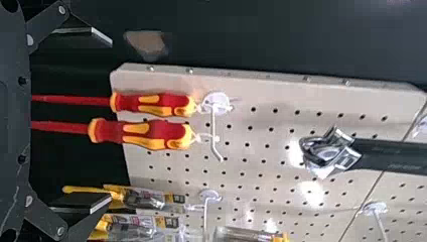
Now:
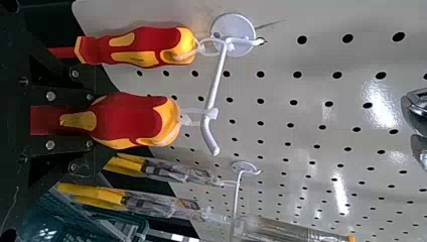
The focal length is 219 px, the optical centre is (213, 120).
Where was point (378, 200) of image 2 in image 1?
[298, 215]
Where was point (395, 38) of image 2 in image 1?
[296, 113]
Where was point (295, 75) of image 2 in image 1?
[249, 128]
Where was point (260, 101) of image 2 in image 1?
[227, 143]
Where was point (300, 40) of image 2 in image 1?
[252, 109]
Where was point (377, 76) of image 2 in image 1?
[290, 131]
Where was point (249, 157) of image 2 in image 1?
[214, 186]
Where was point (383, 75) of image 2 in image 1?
[292, 131]
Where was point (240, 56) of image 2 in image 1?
[219, 115]
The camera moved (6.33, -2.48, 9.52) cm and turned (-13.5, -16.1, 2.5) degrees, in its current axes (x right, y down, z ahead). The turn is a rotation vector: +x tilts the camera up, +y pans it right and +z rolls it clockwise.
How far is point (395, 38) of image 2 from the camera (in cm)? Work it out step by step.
Match in image 1: (296, 113)
Lens distortion: small
With the camera's turn undone = (296, 113) rotated by (13.5, 16.1, -2.5) degrees = (381, 48)
Disparity in x = 381 - 395 = -14 px
Pixels from centre = 381 - 213 = 168 px
Depth = (focal length * move right - pixels from centre * move ahead) / disparity = (219 * 6.33 - 168 * 9.52) / (-14) = (1386.27 - 1599.36) / (-14) = -213.09 / (-14) = 15.2 cm
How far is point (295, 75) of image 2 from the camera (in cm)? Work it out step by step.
Match in image 1: (249, 128)
Lens distortion: small
With the camera's turn undone = (249, 128) rotated by (13.5, 16.1, -2.5) degrees = (318, 70)
Disparity in x = 318 - 295 = 23 px
Pixels from centre = 318 - 213 = 105 px
Depth = (focal length * move right - pixels from centre * move ahead) / disparity = (219 * 6.33 - 105 * 9.52) / 23 = (1386.27 - 999.6) / 23 = 386.67 / 23 = 16.8 cm
